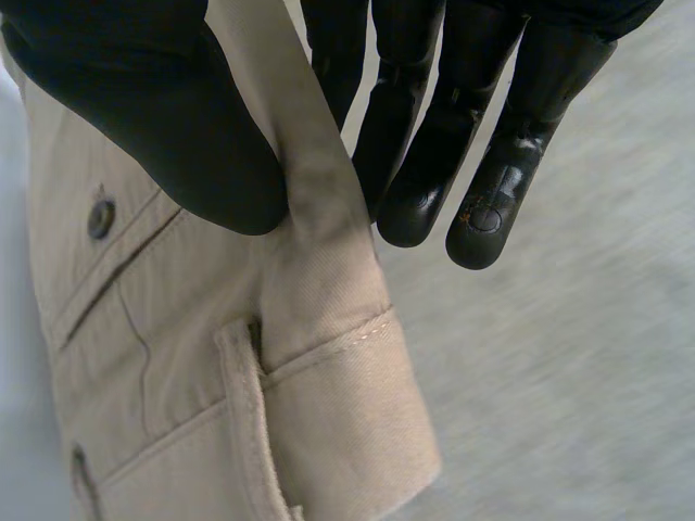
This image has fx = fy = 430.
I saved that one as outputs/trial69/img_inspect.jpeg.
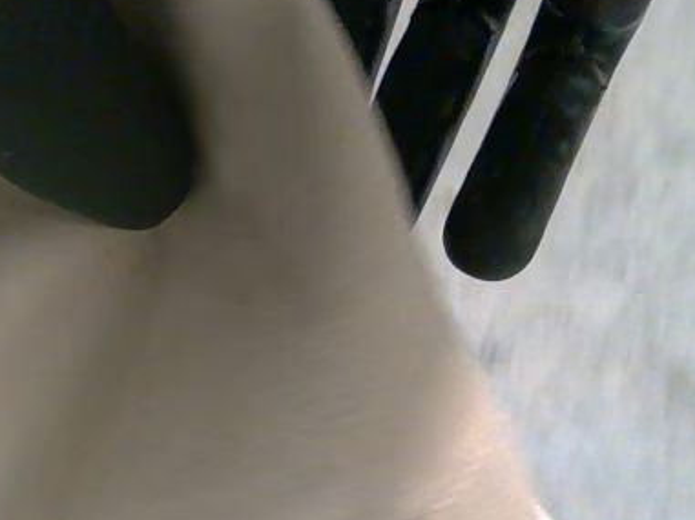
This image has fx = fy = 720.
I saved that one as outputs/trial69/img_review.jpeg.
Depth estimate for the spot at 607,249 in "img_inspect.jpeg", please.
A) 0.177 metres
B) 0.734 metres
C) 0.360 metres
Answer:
C) 0.360 metres
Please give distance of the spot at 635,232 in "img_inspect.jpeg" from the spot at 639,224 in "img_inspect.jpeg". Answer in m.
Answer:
0.007 metres.
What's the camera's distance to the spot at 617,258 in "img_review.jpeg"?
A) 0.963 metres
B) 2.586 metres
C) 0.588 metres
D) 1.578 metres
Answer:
C) 0.588 metres
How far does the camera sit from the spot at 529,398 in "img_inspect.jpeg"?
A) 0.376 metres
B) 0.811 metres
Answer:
A) 0.376 metres
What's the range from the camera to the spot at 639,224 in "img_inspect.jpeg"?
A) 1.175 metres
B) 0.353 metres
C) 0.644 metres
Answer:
B) 0.353 metres
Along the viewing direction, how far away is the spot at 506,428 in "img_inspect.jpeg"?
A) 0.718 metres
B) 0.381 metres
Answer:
B) 0.381 metres
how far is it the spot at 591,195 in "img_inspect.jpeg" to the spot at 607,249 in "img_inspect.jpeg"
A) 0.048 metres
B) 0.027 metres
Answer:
A) 0.048 metres
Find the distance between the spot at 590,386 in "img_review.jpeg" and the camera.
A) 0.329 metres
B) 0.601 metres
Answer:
B) 0.601 metres
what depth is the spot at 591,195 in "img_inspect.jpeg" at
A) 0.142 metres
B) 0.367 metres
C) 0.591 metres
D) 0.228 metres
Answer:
B) 0.367 metres
